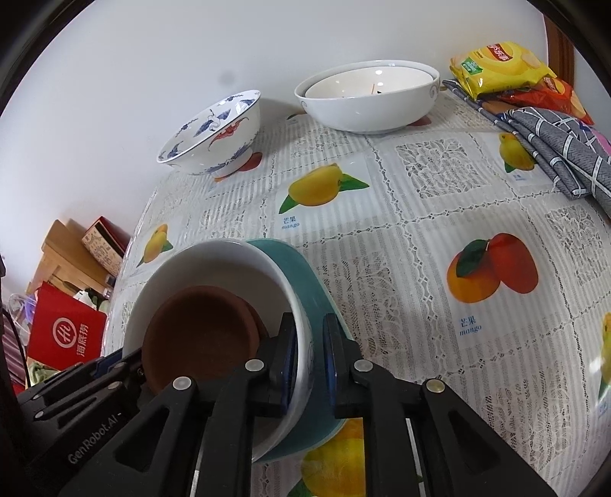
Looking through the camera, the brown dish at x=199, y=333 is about 11.5 centimeters away.
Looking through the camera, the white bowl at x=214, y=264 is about 13.2 centimeters away.
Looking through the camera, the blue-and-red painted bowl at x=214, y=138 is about 22.9 centimeters away.
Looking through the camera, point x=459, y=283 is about 13.9 centimeters away.
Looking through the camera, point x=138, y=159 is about 38.3 centimeters away.
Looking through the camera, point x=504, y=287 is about 12.4 centimeters away.
